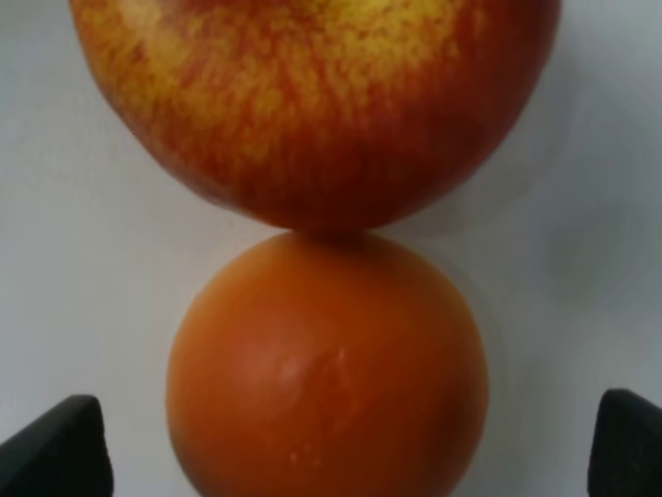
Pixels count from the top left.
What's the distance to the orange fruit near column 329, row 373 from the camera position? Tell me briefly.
Depth: 10.2 centimetres.
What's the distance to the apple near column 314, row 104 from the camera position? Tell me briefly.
Depth: 7.9 centimetres.
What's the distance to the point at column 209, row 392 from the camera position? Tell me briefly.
Depth: 10.8 centimetres.
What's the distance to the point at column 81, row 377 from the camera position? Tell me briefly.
Depth: 15.2 centimetres.
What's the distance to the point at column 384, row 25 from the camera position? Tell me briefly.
Depth: 8.0 centimetres.
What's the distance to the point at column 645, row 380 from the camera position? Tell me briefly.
Depth: 15.4 centimetres.
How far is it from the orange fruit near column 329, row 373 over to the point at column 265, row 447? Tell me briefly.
My estimate is 1.6 centimetres.
